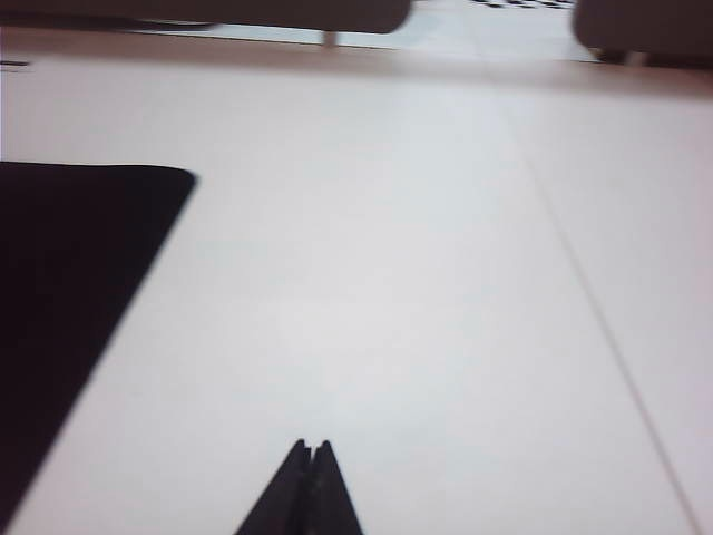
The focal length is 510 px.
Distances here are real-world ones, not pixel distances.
> Now find how far the point at 29,263 is from the point at 360,153.
Approx. 0.260 m
> Checking: how far is the point at 29,263 from my camera right now?
Approx. 0.302 m
> Estimate, in the real 3D scene, the distance from the point at 501,391 to the point at 567,315.
Approx. 0.076 m
> is the point at 360,153 nearer to camera compared to the point at 221,361
Return a boolean.
False
> When you look at this photo, can you tell me which of the two, the point at 567,315 or the point at 535,507, is positioned farther away from the camera that took it?
The point at 567,315
> Please estimate how far the point at 535,507 lies from the point at 221,361.
Approx. 0.159 m
> Report the depth value at the point at 614,74.
Approx. 0.646 m
